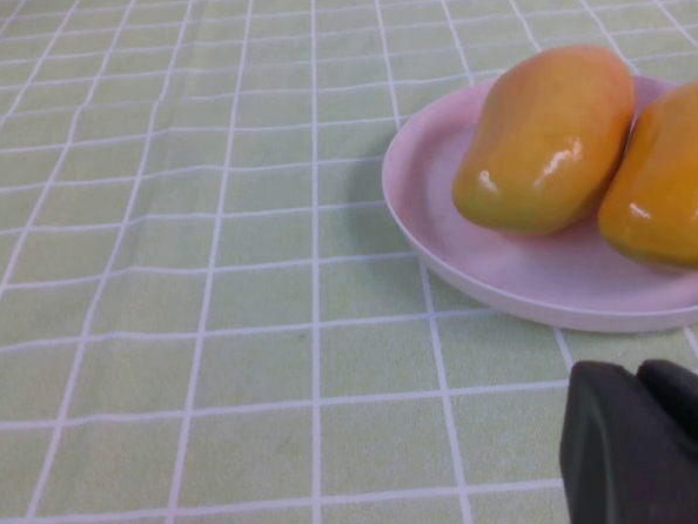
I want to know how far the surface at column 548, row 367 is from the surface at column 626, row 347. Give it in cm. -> 3.1
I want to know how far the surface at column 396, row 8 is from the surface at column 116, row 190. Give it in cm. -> 26.1
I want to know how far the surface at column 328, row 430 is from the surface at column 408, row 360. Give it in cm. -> 4.2
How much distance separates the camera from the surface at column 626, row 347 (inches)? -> 10.5
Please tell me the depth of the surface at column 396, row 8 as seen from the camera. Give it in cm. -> 52.2
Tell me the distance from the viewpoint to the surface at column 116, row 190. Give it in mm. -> 374
